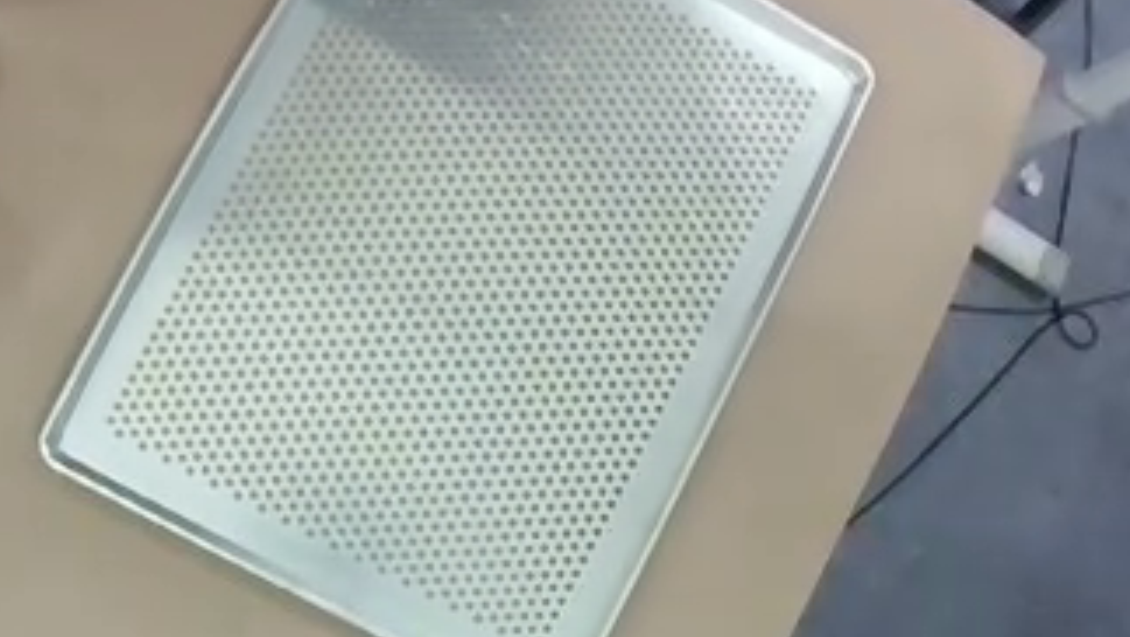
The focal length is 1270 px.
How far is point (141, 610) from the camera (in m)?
0.644
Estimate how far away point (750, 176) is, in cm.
66.0
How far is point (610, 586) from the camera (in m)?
0.656
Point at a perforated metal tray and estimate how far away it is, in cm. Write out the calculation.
Location: (470, 250)
Endpoints: (208, 126), (725, 397)
Span in pixels = sqrt((725 - 208)**2 + (397 - 126)**2) = 584 px
Physical span ~ 30.9 cm
Depth = focal length * physical span / span in pixels = 1270 * 30.9 / 584 = 67.2 cm
